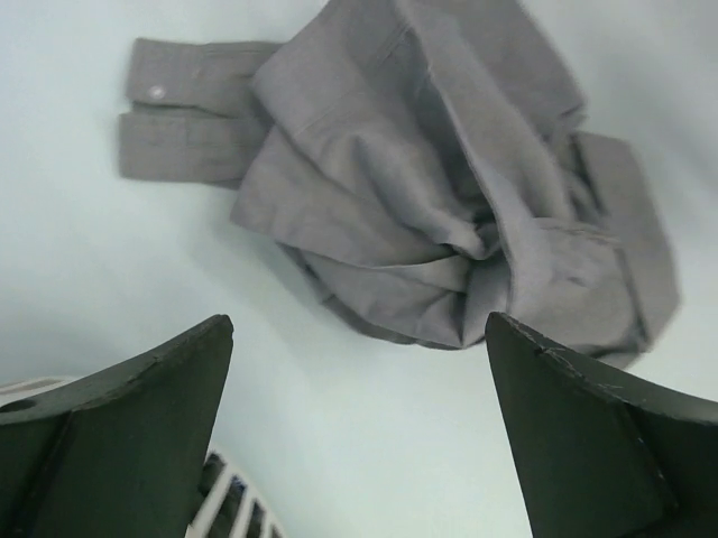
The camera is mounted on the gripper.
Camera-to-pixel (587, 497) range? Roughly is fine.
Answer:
About 83 mm.
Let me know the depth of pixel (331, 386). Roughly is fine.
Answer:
Roughly 332 mm from the viewpoint.
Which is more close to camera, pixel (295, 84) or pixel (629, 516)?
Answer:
The nearer one is pixel (629, 516).
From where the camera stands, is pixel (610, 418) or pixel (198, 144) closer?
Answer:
It's pixel (610, 418).
